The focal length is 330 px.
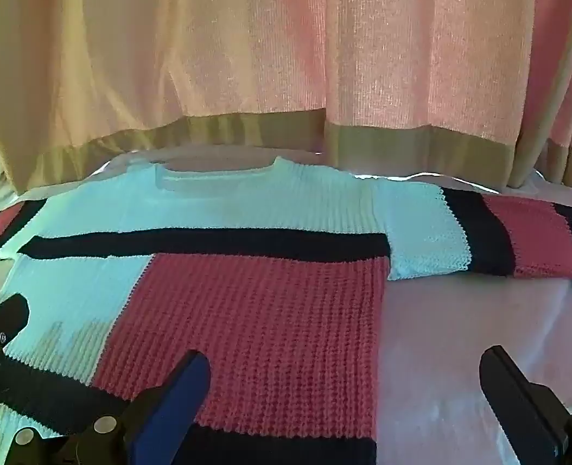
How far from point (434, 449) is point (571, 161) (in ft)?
1.478

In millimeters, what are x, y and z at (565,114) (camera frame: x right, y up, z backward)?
(359, 171, -313)

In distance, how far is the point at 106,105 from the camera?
44.6cm

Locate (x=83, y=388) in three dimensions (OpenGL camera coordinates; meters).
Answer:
(-0.158, -0.110, -0.200)

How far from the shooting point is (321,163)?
0.447m

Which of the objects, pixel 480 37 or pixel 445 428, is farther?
pixel 480 37

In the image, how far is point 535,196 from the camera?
357 mm

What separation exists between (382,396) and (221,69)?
42.7cm

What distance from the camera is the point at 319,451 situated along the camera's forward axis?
159 millimetres

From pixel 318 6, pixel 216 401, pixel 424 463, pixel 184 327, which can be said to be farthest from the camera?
pixel 318 6

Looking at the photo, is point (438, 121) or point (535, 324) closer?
point (535, 324)

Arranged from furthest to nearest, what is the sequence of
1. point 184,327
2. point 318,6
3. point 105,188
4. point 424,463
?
point 105,188
point 318,6
point 184,327
point 424,463

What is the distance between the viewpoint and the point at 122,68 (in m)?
0.413

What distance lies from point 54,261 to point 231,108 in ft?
1.009

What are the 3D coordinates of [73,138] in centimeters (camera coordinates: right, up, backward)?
(-36.6, 16.3, -47.3)

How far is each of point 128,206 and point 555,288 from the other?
0.478 m

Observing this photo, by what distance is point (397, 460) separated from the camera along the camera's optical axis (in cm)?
15.0

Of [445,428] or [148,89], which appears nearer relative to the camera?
[445,428]

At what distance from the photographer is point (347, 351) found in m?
0.214

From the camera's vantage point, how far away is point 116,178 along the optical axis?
451 millimetres

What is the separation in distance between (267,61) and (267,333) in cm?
34.1

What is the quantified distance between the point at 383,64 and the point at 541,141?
23.2cm

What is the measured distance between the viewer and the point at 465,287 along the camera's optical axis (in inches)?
9.87
